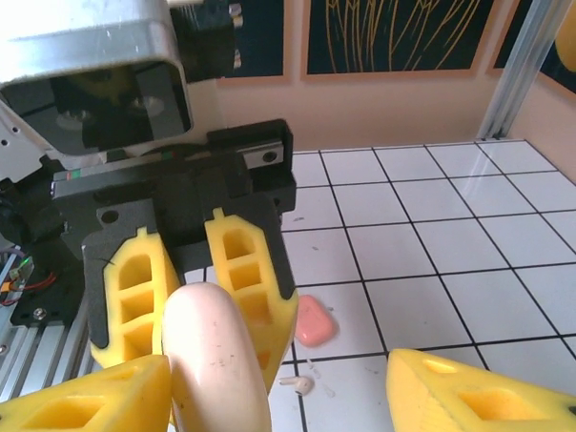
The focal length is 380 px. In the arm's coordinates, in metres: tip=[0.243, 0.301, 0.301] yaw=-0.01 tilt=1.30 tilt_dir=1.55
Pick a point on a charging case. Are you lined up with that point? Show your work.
Charging case: at (315, 321)
Where the gripper would land if lowered vertically: (278, 378)
Error right in the picture ≈ 0.054 m
Error up in the picture ≈ 0.198 m
Picture right, in the arm's axes = (cos(yaw), sin(yaw)) = (cos(-0.01), sin(-0.01)) = (1.000, -0.010)
Picture up, in the arm's axes = (-sin(yaw), cos(yaw)) = (0.010, 1.000)
Move = error right × picture right + error up × picture up = 0.054 × (1.000, -0.010) + 0.198 × (0.010, 1.000) = (0.056, 0.197) m
Target = tip + move = (0.243, 0.301) + (0.056, 0.197) = (0.299, 0.498) m
Distance to move = √(0.056² + 0.197²) = 0.205 m
Lined up (within 0.02 m)? 0.205 ≥ 0.02, so no
